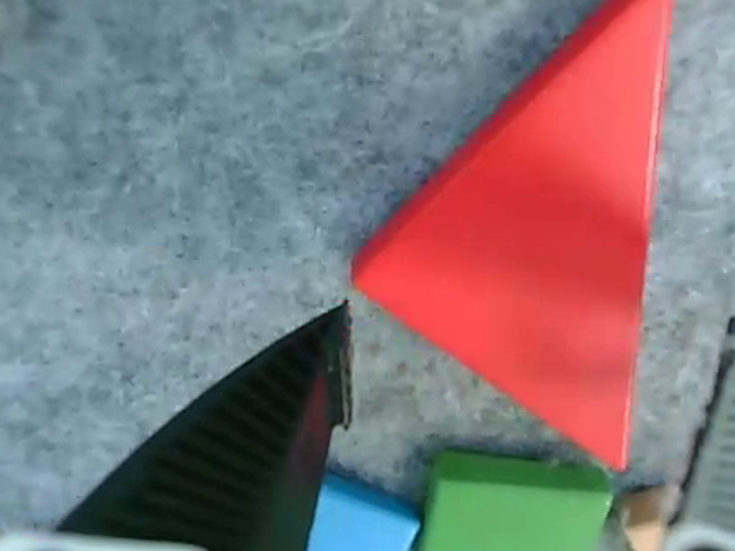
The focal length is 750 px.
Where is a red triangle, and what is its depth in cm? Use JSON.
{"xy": [547, 260], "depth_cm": 11.9}
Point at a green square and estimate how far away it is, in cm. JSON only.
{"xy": [505, 525], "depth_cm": 14.9}
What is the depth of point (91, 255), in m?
0.131
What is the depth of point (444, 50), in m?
0.112
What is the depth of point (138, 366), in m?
0.143
